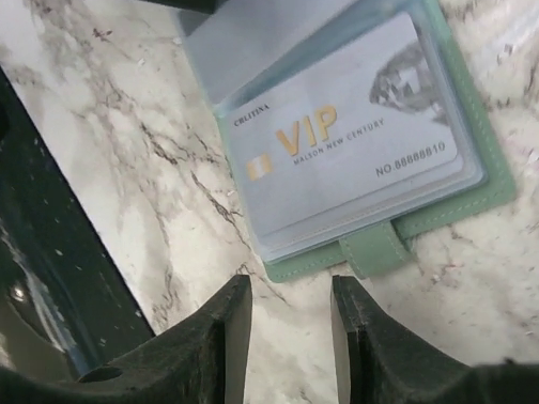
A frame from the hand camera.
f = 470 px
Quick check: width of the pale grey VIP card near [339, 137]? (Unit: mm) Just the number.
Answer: 60
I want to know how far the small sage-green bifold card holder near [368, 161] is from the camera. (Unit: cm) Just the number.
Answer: 16.6
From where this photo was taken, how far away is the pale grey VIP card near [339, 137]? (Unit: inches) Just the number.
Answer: 6.7
